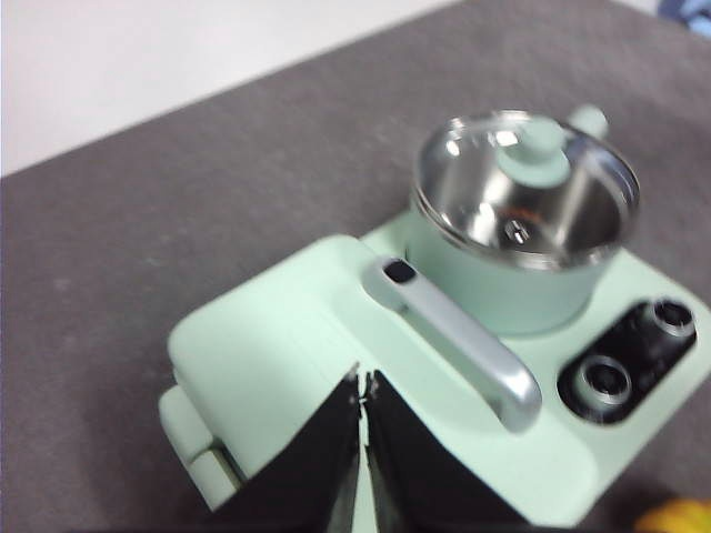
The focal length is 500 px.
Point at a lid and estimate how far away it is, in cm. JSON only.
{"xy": [519, 188], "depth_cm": 37.5}
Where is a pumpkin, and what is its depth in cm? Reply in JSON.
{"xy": [680, 515], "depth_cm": 31.2}
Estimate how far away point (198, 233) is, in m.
0.525
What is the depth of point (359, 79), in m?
0.719
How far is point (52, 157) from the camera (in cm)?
60.2
